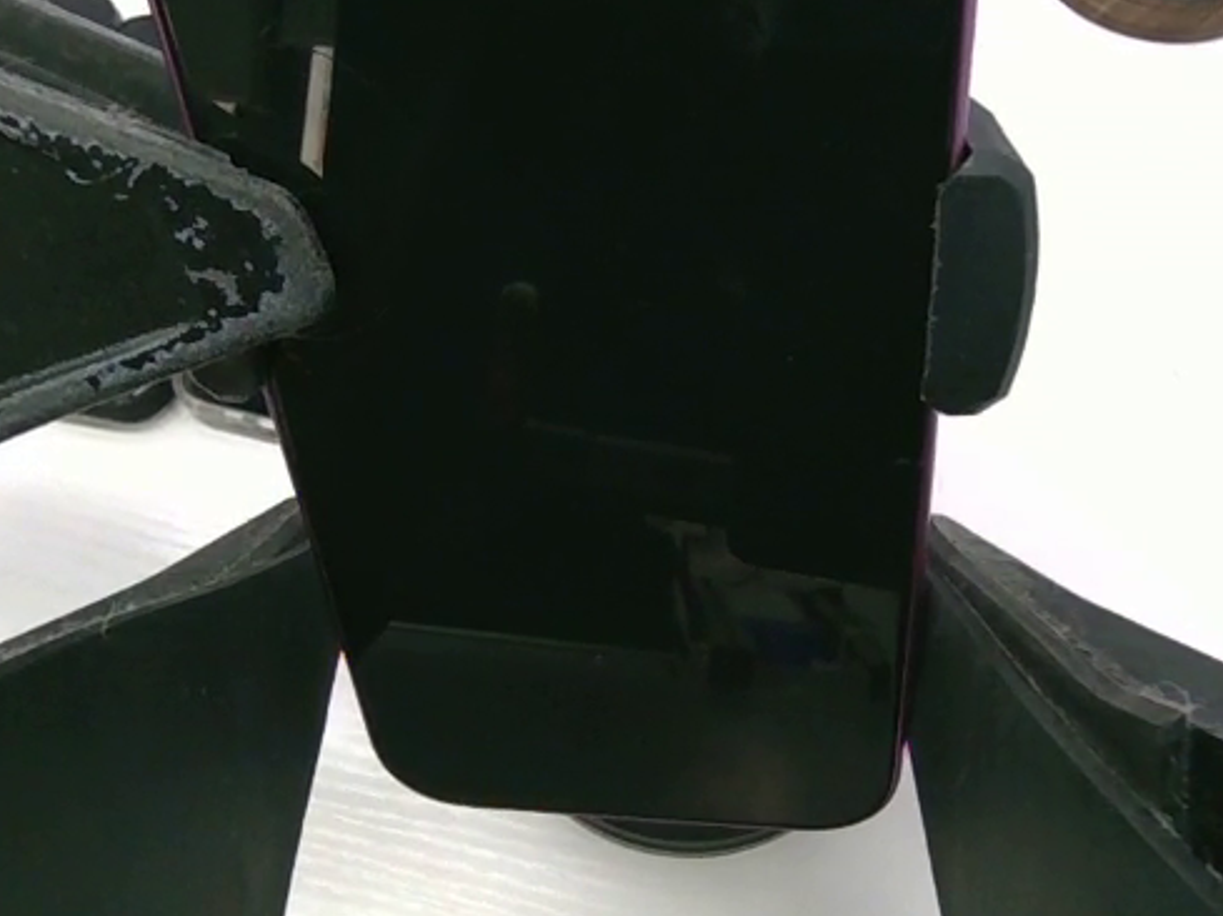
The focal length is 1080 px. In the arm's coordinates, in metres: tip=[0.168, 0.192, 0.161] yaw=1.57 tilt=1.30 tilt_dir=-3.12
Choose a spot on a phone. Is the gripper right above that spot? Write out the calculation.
Phone: pixel (624, 16)
Where the gripper would land: (616, 537)
Error right in the picture ≈ 0.004 m
Error up in the picture ≈ 0.022 m
Picture right, in the arm's axes = (cos(yaw), sin(yaw)) = (cos(1.57), sin(1.57)) = (0.001, 1.000)
Picture up, in the arm's axes = (-sin(yaw), cos(yaw)) = (-1.000, 0.001)
Move = error right × picture right + error up × picture up = 0.004 × (0.001, 1.000) + 0.022 × (-1.000, 0.001) = (-0.022, 0.004) m
New position = tip + move = (0.168, 0.192) + (-0.022, 0.004) = (0.146, 0.196) m
Distance to move = √((-0.022)² + 0.004²) = 0.022 m
Lined up (within 0.02 m)? 0.022 ≥ 0.02, so no
